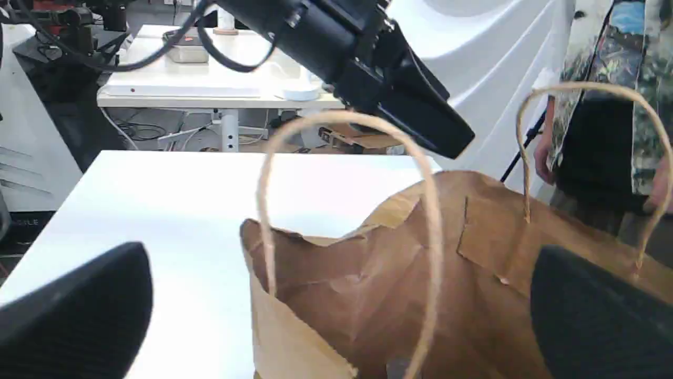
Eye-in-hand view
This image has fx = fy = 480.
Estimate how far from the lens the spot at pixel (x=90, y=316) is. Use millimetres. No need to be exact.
94 millimeters

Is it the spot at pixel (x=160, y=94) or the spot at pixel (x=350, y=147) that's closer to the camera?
The spot at pixel (x=160, y=94)

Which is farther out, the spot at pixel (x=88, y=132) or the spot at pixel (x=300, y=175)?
The spot at pixel (x=88, y=132)

